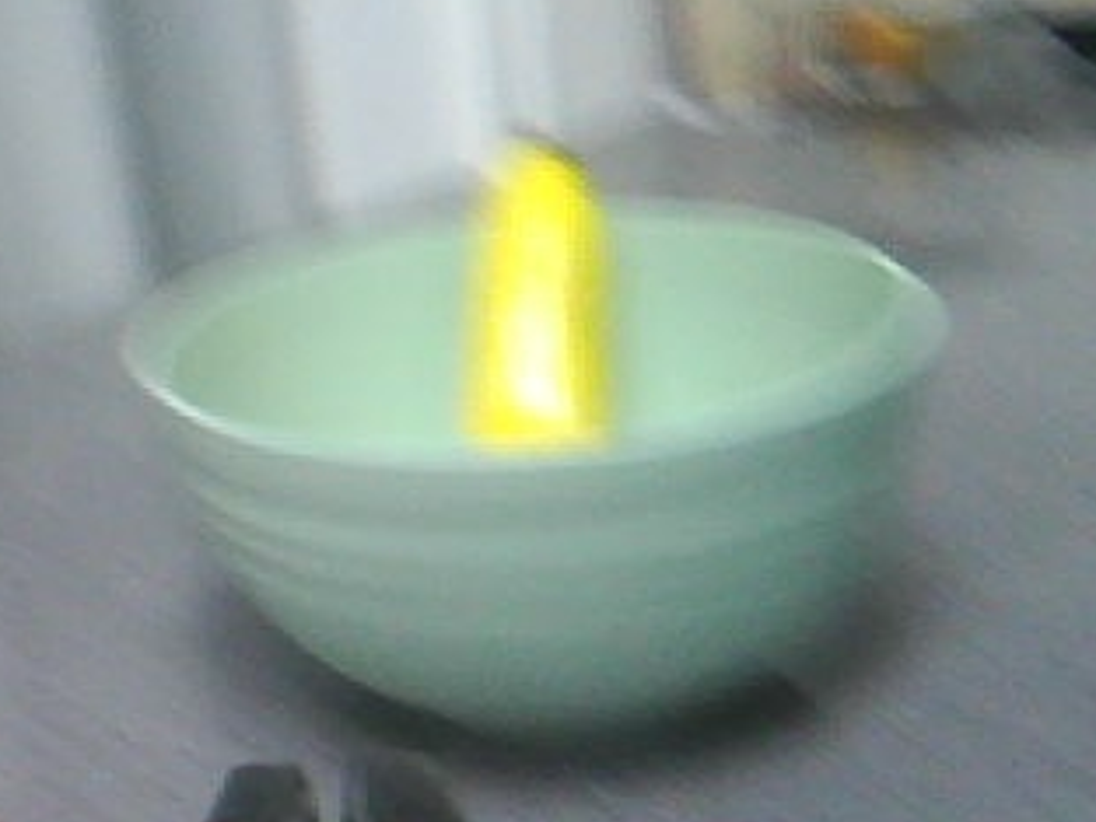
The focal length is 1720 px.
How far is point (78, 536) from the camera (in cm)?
60.4
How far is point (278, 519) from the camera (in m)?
0.382
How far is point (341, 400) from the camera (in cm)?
51.5
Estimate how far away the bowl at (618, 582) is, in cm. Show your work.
Actual size ≈ 16.2 cm
Edges: (197, 511), (907, 434)
Size in the image = √((907 - 197)² + (511 - 434)²) = 714 px
Distance from the camera = focal length × actual size / size in the image = 1720 × 16.2 / 714 = 39.0 cm
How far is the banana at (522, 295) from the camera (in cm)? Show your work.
Actual size ≈ 4.1 cm
Edges: (470, 295), (607, 295)
Size in the image = 607 - 470 = 137 px
Distance from the camera = focal length × actual size / size in the image = 1720 × 4.1 / 137 = 51.5 cm
